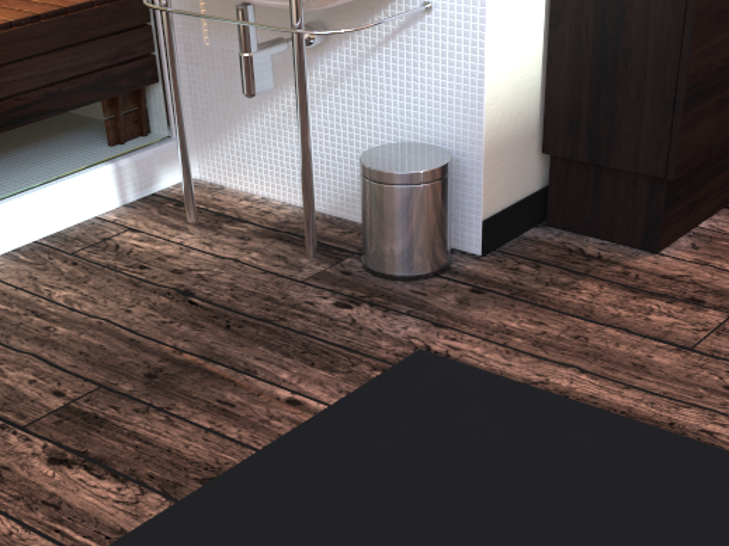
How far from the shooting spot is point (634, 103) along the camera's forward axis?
9.78 feet

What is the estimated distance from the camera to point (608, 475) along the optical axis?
858 mm

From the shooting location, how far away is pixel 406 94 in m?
3.08

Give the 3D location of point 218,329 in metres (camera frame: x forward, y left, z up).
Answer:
(2.80, 0.33, -0.13)

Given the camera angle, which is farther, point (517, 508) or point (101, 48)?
point (101, 48)

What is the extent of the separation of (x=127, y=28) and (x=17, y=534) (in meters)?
1.70

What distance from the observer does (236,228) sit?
3.34m

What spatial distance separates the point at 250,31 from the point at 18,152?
0.72 m

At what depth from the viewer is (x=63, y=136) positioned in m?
3.33

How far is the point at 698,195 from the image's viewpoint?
3204 millimetres

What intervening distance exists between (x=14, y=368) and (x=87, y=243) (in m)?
0.68

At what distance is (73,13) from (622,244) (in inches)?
59.8

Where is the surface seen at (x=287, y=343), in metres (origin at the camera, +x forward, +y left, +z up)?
(2.73, 0.17, -0.15)

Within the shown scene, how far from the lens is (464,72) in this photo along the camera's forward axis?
9.66 ft

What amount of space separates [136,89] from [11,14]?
46 cm

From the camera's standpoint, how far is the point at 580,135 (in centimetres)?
311

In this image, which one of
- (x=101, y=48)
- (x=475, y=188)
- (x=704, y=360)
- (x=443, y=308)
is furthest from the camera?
(x=101, y=48)

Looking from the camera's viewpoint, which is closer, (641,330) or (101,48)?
(641,330)

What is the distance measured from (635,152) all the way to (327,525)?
2.36 m

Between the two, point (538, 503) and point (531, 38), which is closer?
point (538, 503)

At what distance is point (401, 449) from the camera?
2.93 ft

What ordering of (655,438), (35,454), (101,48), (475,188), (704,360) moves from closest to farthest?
(655,438)
(35,454)
(704,360)
(475,188)
(101,48)

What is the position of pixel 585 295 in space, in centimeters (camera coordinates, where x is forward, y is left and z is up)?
(291, -51, -5)
